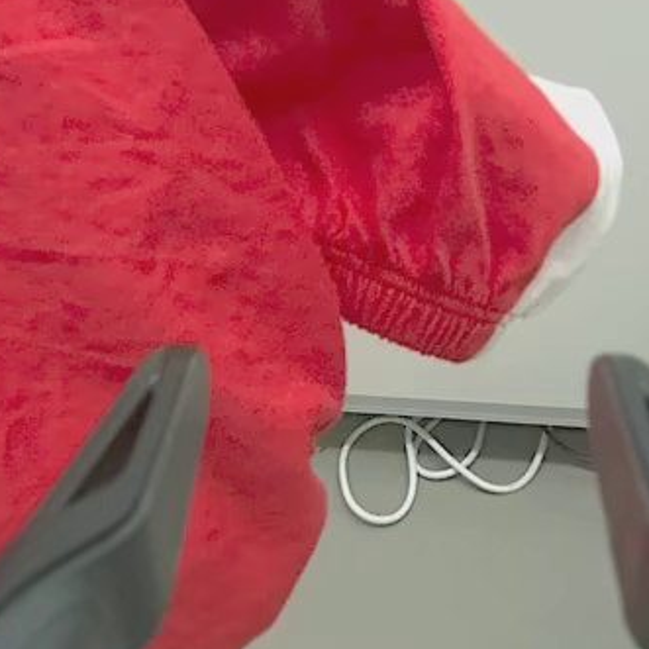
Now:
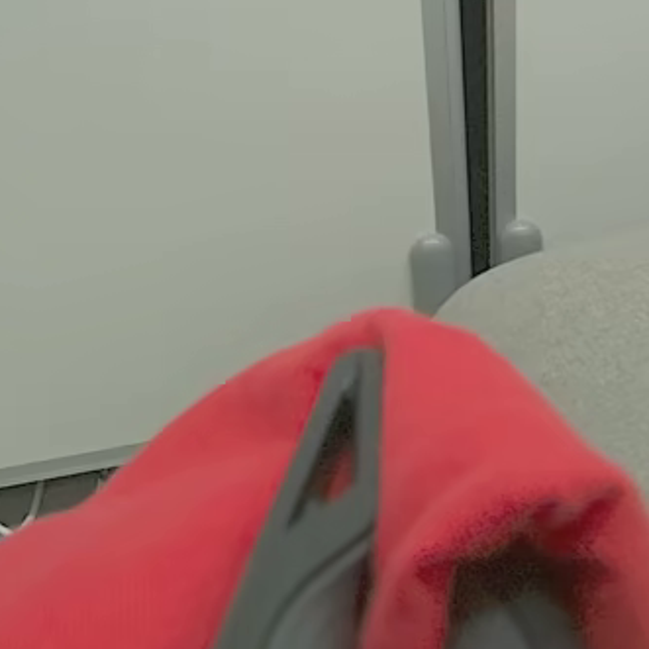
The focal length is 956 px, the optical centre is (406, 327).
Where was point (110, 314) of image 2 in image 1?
[610, 277]
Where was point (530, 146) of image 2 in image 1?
out of view
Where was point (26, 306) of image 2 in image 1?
hidden
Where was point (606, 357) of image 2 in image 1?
out of view
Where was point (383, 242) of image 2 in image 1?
out of view
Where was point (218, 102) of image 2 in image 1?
out of view
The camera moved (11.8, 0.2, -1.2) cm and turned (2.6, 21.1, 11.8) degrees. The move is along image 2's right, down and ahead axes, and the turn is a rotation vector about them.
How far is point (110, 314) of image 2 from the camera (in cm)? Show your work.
Match in image 1: (610, 277)
Lens distortion: small
With the camera's turn undone = (610, 277) rotated by (-2.6, -21.1, -11.8) degrees = (246, 317)
Parallax in x = 246 - 110 = 136 px
Pixels from centre = 246 - 406 = -160 px
Depth = (focal length * move right - pixels from centre * move ahead) / parallax = (956 * 11.8 - (-160) * (-1.2)) / 136 = (11280.8 - 192) / 136 = 11088.8 / 136 = 81.5 cm
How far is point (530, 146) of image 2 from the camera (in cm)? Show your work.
Match in image 1: out of view, so can't triangulate
Depth by eye ~ 82.0 cm
